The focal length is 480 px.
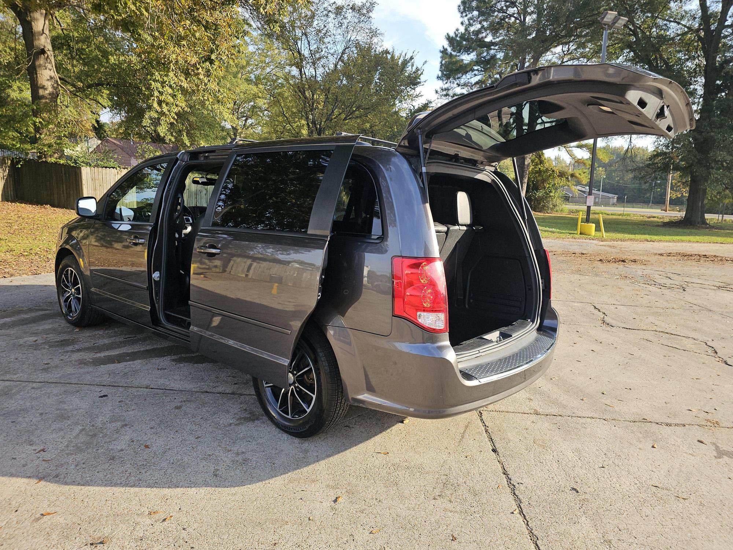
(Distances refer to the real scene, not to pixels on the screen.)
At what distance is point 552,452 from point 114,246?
4158mm

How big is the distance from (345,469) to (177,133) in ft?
85.2

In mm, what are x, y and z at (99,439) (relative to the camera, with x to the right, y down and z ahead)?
(-1745, 1074, 3146)

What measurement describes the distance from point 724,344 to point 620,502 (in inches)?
161

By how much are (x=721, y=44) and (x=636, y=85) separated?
99.6ft

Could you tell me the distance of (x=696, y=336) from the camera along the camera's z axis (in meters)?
5.93

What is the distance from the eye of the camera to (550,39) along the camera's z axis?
84.4 feet

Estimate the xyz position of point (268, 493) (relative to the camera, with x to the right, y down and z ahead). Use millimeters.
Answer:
(-545, 1214, 2678)

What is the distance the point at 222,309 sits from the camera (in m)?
3.46

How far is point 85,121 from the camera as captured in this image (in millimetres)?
18672

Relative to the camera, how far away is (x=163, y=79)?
53.5ft

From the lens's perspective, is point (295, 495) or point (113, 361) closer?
point (295, 495)

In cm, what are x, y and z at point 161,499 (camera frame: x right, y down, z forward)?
(-111, 121, 259)

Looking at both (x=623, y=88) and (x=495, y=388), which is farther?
(x=495, y=388)

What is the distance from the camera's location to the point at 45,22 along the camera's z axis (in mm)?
16359

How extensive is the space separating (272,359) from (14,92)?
25.8 metres

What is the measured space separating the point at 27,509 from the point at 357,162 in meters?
2.59

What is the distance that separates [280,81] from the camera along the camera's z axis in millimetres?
29203

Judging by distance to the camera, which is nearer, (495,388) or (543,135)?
(495,388)

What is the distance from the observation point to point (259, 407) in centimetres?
369

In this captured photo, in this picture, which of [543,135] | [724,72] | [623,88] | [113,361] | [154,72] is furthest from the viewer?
[724,72]

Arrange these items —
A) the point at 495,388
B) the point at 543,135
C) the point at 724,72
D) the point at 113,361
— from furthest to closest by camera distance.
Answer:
the point at 724,72
the point at 113,361
the point at 543,135
the point at 495,388

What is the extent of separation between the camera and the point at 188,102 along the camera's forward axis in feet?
68.3
